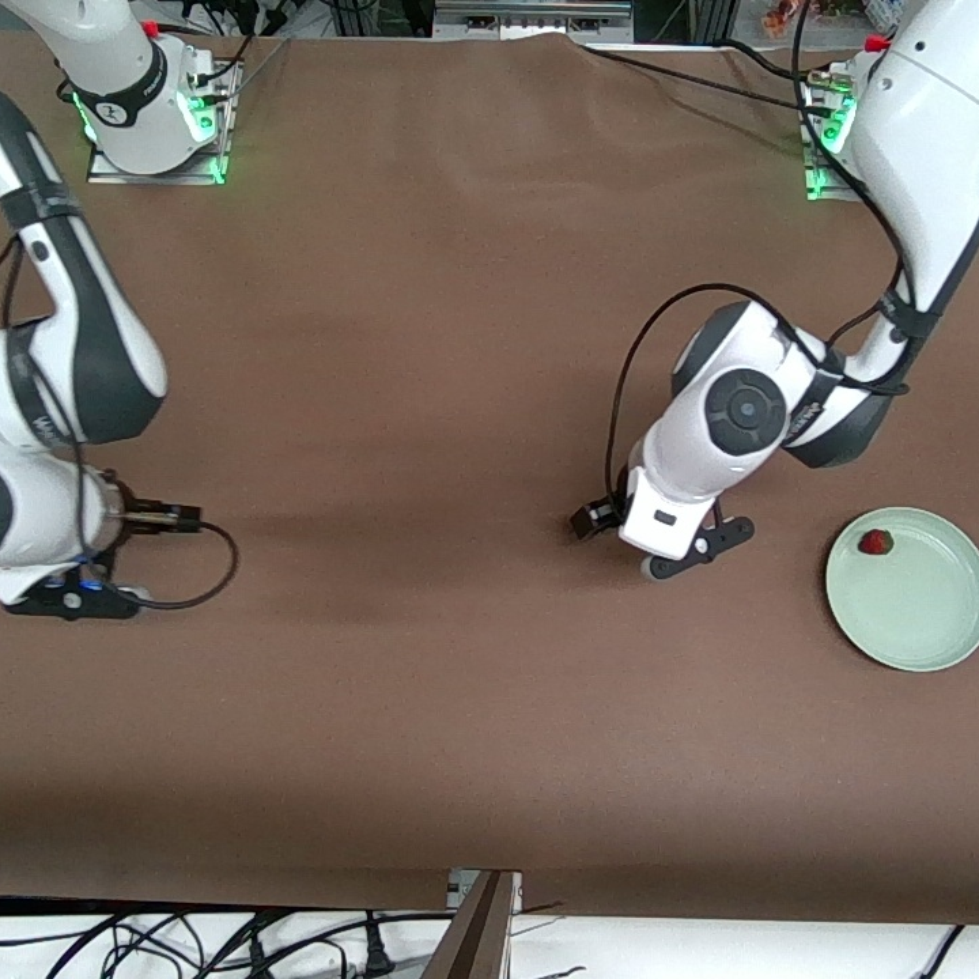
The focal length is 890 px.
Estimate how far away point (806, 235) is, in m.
1.223
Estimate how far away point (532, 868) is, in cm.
96.4
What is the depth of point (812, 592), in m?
1.065
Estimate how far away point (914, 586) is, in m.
1.064
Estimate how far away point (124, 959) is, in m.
0.935
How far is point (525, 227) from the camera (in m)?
1.218
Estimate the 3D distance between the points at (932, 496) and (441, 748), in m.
0.677
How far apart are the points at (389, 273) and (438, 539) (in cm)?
38.3
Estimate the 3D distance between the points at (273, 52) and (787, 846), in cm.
128.7
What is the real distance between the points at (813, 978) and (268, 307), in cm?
103.2
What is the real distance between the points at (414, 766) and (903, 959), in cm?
56.5
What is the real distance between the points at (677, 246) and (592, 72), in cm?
29.3
